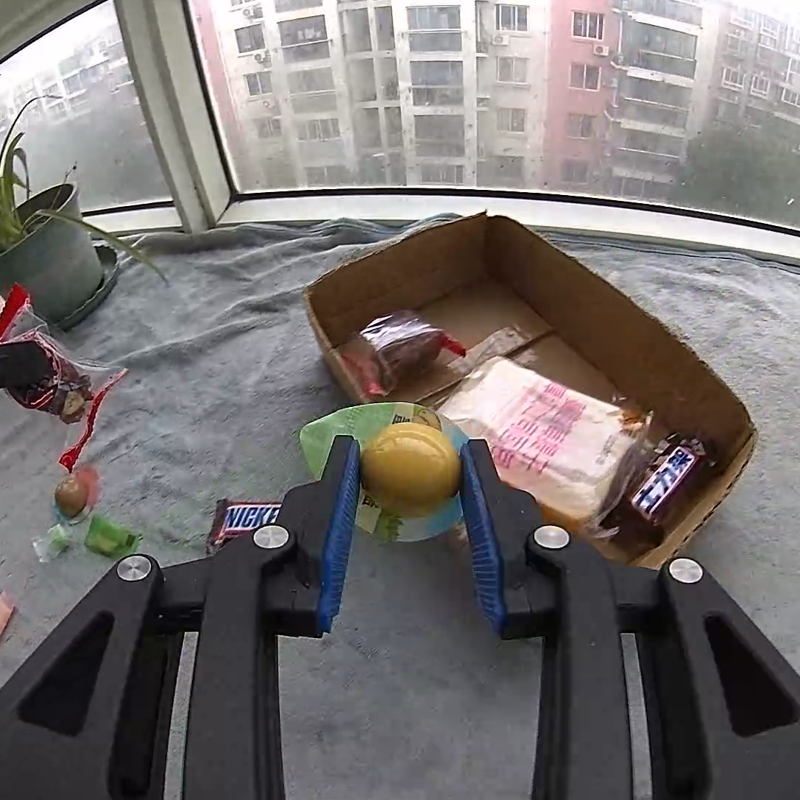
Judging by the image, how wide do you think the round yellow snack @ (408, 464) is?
About 2.4cm.
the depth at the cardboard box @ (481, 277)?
About 37.1cm.
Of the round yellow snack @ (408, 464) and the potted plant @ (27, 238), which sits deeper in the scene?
The potted plant.
